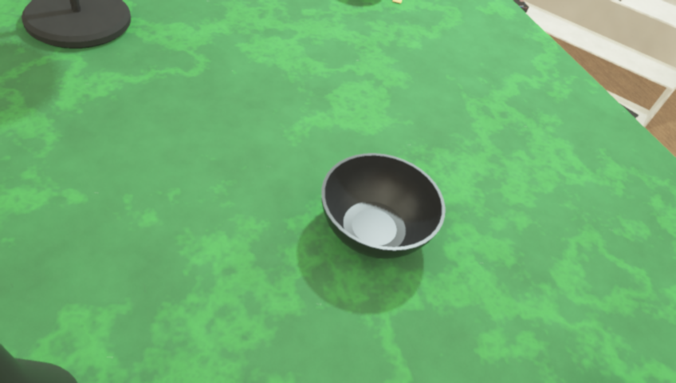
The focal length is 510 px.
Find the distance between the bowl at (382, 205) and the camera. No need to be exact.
~54 cm.

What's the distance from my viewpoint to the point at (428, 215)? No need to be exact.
~51 cm.

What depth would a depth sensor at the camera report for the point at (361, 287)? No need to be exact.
~48 cm.

